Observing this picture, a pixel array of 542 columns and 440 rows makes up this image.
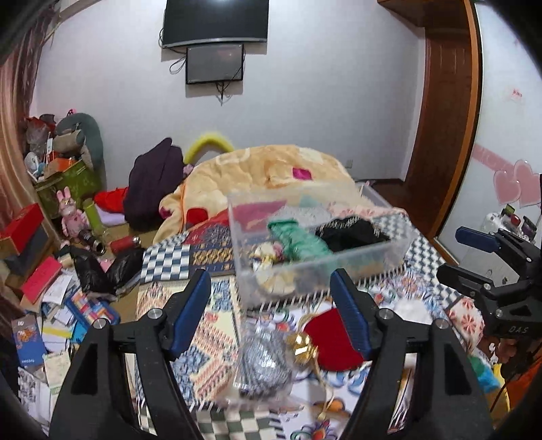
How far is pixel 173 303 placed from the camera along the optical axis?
0.077 metres

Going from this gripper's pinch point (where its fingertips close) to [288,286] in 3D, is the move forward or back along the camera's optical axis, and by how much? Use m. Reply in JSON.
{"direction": "forward", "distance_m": 0.101}

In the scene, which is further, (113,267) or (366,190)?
(113,267)

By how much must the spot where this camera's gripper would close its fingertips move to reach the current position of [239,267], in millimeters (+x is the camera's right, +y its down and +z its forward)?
(-32, 14, 71)

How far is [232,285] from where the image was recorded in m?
0.272

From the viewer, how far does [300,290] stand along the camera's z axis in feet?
0.812

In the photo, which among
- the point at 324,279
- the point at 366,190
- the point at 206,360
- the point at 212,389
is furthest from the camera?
the point at 366,190

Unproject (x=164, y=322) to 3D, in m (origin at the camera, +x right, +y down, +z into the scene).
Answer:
(-0.041, 0.040, 0.065)

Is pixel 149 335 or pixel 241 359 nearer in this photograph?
pixel 149 335

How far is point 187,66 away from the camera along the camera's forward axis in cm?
103.0

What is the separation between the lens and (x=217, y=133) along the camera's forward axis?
1445mm

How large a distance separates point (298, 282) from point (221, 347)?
0.389 feet

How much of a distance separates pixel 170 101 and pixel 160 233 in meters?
1.163

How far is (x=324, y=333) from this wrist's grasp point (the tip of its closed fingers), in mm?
123

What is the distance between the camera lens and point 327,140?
170.7 cm

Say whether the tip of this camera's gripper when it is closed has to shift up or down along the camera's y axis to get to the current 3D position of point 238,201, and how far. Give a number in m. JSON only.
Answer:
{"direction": "up", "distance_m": 0.061}

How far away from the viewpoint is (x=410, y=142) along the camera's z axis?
74.72 inches

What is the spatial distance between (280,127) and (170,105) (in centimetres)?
87.0

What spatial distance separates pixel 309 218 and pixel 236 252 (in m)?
0.194

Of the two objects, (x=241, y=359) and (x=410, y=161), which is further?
(x=410, y=161)

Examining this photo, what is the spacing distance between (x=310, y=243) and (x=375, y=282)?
0.119 m

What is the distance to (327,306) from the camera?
0.245m

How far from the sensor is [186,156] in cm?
144.9

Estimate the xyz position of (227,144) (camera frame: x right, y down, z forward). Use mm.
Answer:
(-334, -567, 1491)

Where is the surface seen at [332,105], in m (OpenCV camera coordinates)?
(0.518, -0.953, 1.521)

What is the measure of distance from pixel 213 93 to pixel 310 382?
1.596m

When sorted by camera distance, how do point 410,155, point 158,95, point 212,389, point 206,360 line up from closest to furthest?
point 212,389
point 206,360
point 158,95
point 410,155
